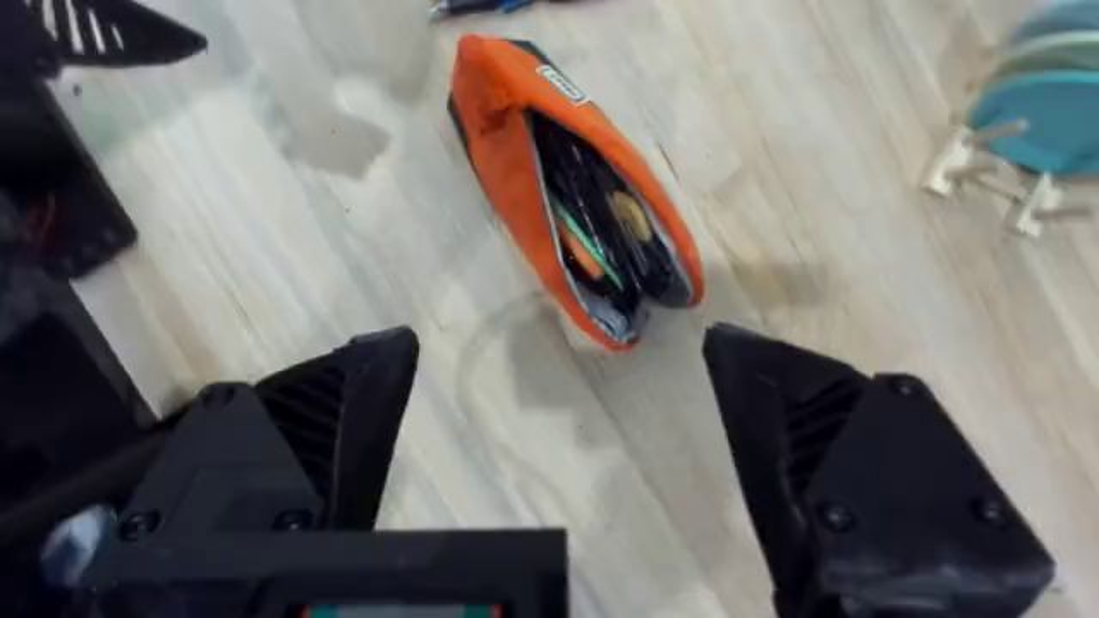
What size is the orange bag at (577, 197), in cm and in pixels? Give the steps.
True size ≈ 20.3 cm
Edge pixels: (473, 37), (641, 296)
Size in the image = √((641 - 473)² + (296 - 37)²) = 309 px
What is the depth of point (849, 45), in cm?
44.3
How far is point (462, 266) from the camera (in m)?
0.476
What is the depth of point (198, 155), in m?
0.480
